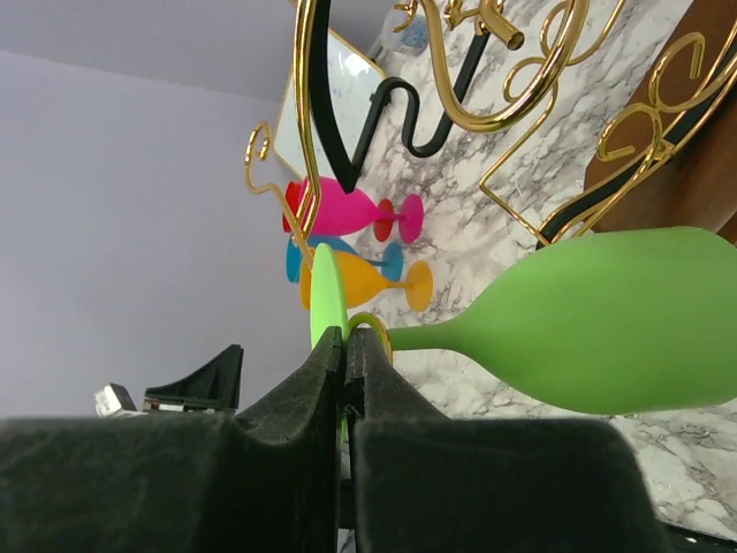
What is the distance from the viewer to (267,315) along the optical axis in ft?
3.010

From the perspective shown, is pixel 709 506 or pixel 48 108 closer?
pixel 709 506

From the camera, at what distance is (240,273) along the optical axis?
91.4 centimetres

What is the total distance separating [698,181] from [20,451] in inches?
14.58

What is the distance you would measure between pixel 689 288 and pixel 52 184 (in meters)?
0.965

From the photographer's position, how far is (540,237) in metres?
0.321

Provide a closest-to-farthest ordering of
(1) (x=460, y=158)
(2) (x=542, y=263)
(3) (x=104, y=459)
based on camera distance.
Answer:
(3) (x=104, y=459) → (2) (x=542, y=263) → (1) (x=460, y=158)

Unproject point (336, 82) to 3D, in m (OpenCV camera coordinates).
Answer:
(-0.061, -0.354, 0.814)

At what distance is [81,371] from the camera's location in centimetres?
76.3

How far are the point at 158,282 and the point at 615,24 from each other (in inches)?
31.36

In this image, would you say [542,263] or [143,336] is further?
[143,336]

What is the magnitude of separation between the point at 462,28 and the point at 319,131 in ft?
1.577

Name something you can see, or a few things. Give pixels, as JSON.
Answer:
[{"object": "green wine glass", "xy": [622, 324]}]

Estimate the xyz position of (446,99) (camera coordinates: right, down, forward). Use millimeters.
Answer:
(22, -52, 131)

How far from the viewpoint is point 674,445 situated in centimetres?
31.9

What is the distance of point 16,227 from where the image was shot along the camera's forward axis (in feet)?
2.534

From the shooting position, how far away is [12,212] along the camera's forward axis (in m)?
0.774

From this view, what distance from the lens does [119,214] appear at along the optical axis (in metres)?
0.845
